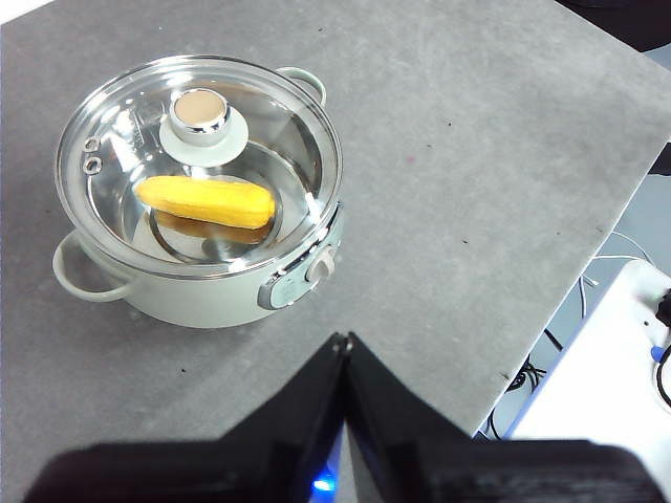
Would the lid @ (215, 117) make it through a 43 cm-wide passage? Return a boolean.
true
